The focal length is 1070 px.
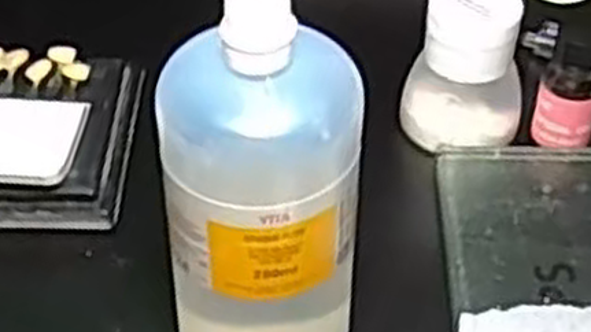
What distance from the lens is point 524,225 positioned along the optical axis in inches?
16.29

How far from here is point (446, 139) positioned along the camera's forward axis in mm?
449

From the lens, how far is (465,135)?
44.9 cm

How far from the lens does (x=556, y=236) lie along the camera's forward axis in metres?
0.41

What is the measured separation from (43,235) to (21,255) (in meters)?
0.01

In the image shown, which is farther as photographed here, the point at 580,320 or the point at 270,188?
the point at 580,320

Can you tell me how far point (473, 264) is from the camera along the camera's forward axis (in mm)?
401

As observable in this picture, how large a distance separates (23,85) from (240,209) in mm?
184

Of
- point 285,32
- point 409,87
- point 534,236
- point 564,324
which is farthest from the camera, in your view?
point 409,87

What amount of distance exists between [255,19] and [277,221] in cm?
5.8

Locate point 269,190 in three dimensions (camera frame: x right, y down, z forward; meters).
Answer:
(-0.007, 0.007, 0.299)

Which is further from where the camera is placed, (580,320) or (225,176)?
(580,320)

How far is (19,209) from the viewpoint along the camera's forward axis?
40.8 centimetres

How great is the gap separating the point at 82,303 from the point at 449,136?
166 millimetres

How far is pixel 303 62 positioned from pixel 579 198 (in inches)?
6.61

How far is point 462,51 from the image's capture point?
0.43m

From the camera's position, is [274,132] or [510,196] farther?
[510,196]

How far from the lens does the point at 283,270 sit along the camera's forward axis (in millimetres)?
317

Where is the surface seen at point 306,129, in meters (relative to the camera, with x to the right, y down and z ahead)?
(0.003, -0.010, 0.293)

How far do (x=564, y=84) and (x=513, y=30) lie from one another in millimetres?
31

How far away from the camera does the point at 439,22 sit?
0.43m

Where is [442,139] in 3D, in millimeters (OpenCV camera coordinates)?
(61, -11, 449)

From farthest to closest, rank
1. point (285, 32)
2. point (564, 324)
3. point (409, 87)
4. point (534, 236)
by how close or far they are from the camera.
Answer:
point (409, 87) > point (534, 236) > point (564, 324) > point (285, 32)
